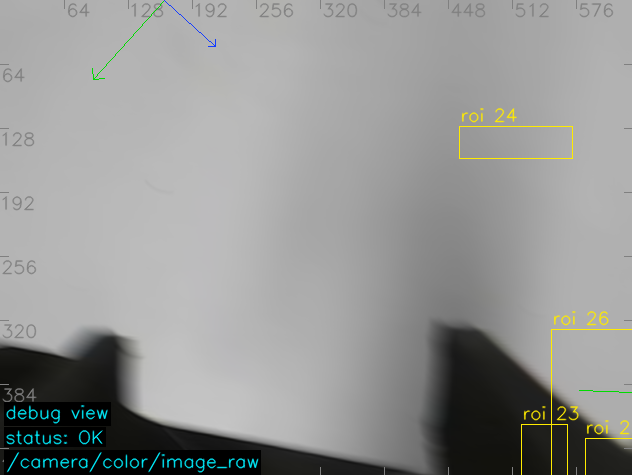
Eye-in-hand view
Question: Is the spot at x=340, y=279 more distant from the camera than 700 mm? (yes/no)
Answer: no

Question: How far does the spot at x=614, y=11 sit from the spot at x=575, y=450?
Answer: Roughly 363 mm in a straight line.

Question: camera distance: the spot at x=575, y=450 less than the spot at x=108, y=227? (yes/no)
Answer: yes

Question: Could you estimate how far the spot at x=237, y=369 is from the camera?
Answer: About 368 mm from the camera.

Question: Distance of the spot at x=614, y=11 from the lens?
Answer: 392 mm from the camera.

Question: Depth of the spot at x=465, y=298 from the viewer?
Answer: Somewhere near 374 mm.

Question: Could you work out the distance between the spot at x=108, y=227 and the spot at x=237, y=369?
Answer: I'd say 98 mm.

